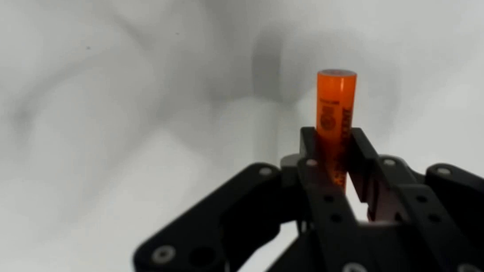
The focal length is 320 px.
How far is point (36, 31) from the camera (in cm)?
19.1
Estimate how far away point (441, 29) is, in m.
0.228
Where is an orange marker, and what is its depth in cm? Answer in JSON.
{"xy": [335, 102], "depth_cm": 15.3}
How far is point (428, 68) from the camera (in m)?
0.237
